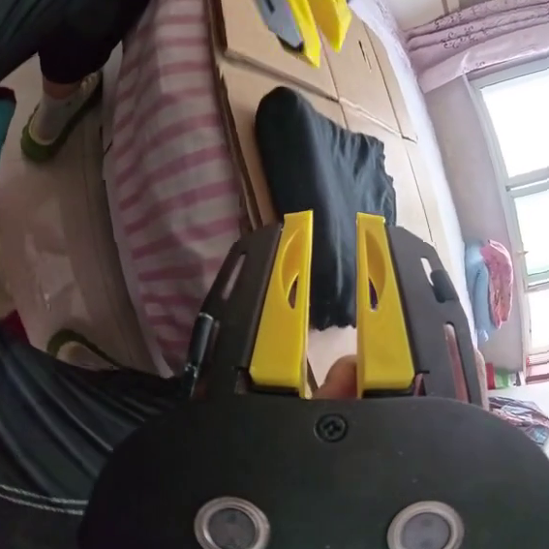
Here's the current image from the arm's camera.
Question: How far into the scene is the point at x=396, y=116, counting from the camera in meters?
Answer: 0.973 m

Question: Quick one: depth of the point at x=167, y=299 in meters?
Answer: 0.498 m

Question: Which has more distance from the camera: the point at x=527, y=381 or the point at x=526, y=105?
Answer: The point at x=527, y=381

Question: Give me the depth of the point at x=489, y=354. (in meters)
Answer: 2.748 m

Question: How far off is the point at x=167, y=299 from the point at x=527, y=381 in meters?
Answer: 4.016 m

Question: Looking at this photo, what's the depth of the point at x=186, y=21 in meters?
Answer: 0.302 m

Question: Where along the depth axis is the point at x=160, y=62, counting from the camera in meters?
Answer: 0.320 m

Question: how far away is the point at x=396, y=116 from the point at x=160, y=62
(in meters)
Answer: 1.047 m

